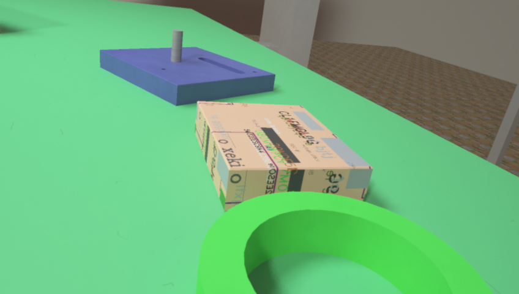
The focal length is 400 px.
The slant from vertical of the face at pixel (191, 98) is 0°.
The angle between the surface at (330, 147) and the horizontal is 0°.
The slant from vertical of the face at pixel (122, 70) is 0°.
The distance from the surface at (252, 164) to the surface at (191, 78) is 19.1 centimeters.
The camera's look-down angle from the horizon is 23°.
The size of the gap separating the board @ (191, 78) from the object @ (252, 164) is 6.2 centimeters.
